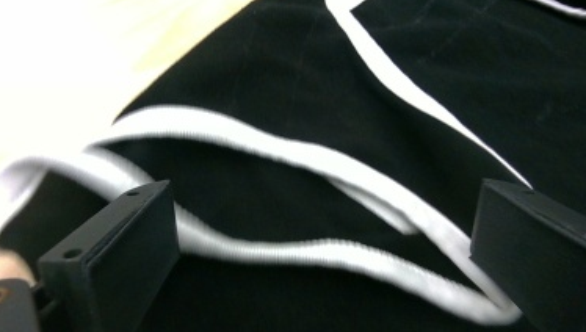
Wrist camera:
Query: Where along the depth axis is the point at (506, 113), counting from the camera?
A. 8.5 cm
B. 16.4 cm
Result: B
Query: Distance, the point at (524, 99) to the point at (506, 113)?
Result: 1.5 cm
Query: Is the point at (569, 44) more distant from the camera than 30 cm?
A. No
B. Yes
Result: A
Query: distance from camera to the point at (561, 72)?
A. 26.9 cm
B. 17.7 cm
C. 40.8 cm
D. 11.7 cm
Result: B
